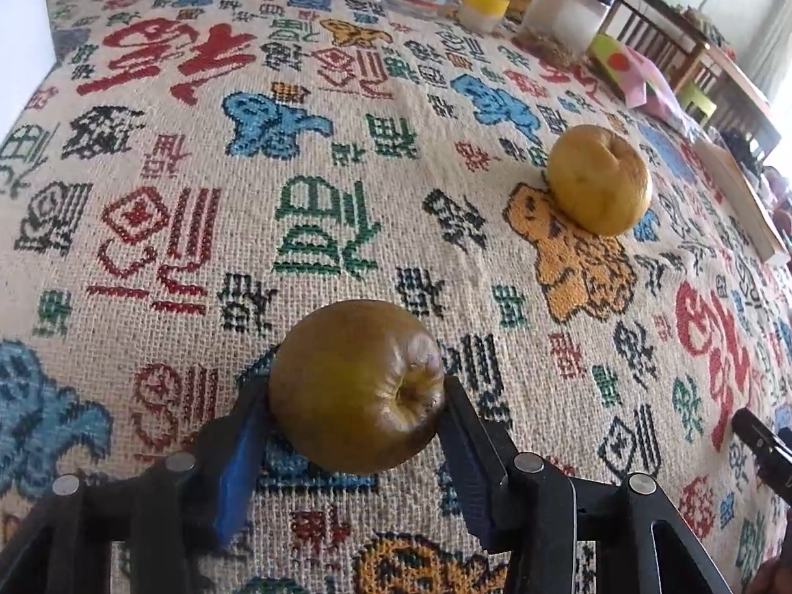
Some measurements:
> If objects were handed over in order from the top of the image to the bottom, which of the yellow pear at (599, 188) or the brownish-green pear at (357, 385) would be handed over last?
The brownish-green pear.
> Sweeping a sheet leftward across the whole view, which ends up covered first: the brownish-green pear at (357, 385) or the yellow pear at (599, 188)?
The yellow pear.
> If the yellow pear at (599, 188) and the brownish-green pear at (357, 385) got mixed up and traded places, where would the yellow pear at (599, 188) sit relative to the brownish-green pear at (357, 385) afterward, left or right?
Left.
